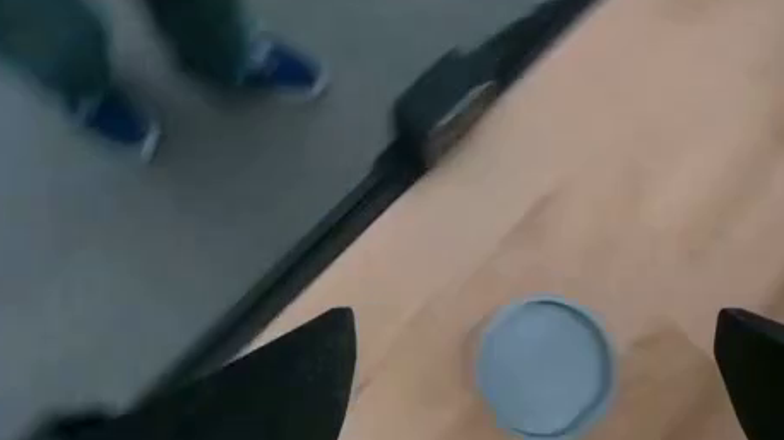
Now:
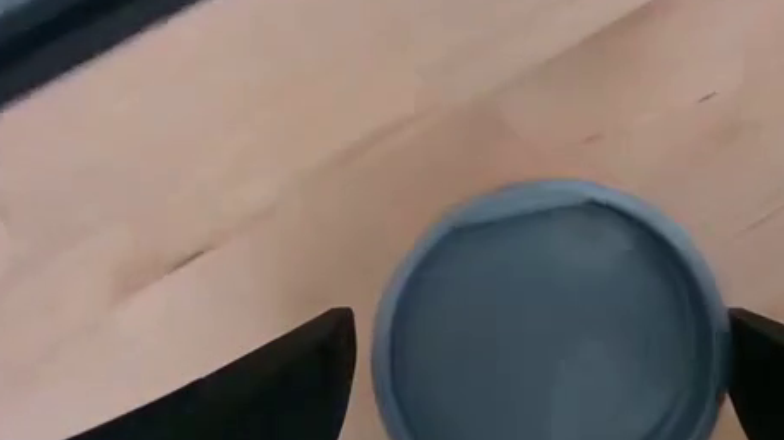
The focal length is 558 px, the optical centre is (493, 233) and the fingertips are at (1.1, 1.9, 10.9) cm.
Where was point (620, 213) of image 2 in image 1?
[555, 303]
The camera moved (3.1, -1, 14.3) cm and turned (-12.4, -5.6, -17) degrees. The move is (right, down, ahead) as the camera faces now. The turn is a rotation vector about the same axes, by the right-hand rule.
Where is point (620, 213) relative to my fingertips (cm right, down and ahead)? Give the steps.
In image 1: (555, 303)
Lens distortion: small, but the parallax is too slight for a reliable depth
Estimated depth ≈ 11.4 cm
Right of the camera = (x - centre x) · depth / focal length = (620 - 493) · 11.4 / 558 = 2.6 cm
Down from the camera = (y - centre y) · depth / focal length = (213 - 233) · 11.4 / 558 = -0.4 cm
Offset = (right, down, depth) - fingertips = (2.6, -0.4, 11.4) - (1.1, 1.9, 10.9) = (1.5, -2.3, 0.5) cm
If I closed now, would that point be between the fingertips? no
